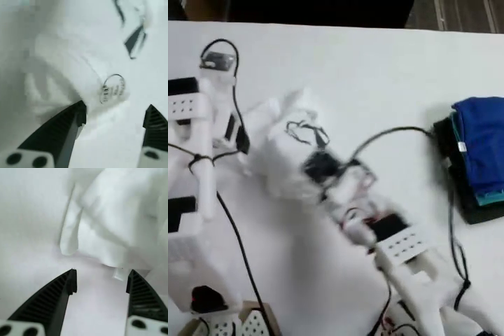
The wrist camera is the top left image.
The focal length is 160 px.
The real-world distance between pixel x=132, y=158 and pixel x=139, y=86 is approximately 86mm.
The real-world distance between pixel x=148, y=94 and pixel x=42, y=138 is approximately 154mm.
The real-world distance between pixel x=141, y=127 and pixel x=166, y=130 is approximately 102mm.
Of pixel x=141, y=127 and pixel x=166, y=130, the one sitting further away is pixel x=141, y=127.
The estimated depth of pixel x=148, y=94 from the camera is 200mm.
